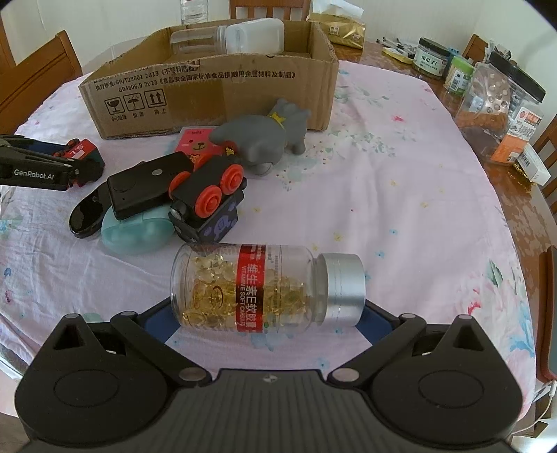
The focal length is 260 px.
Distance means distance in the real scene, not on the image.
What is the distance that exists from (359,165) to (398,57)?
432mm

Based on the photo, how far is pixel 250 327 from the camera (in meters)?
0.11

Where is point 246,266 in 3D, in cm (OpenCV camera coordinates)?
(-1.0, 1.2, 11.0)

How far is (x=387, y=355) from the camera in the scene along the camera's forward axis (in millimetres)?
62

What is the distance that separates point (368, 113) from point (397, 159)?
0.268 ft

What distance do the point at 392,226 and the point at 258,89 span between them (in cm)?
15.6

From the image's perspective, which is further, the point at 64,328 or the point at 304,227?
the point at 304,227

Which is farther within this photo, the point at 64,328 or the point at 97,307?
the point at 97,307

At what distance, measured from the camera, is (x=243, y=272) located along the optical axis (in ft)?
0.36

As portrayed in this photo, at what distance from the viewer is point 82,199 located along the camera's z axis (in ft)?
0.58

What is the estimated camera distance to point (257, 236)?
0.574 feet

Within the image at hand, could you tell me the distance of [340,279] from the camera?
109 mm

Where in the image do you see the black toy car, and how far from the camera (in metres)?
(209, 206), 0.138 metres

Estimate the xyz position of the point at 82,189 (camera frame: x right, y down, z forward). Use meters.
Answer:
(-0.180, -0.048, 0.198)

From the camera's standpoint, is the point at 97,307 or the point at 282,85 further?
the point at 282,85

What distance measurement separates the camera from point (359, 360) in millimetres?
61

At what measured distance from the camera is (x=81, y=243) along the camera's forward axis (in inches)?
6.62

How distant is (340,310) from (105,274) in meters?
0.15

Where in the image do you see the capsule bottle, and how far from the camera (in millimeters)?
[265, 288], 108 millimeters
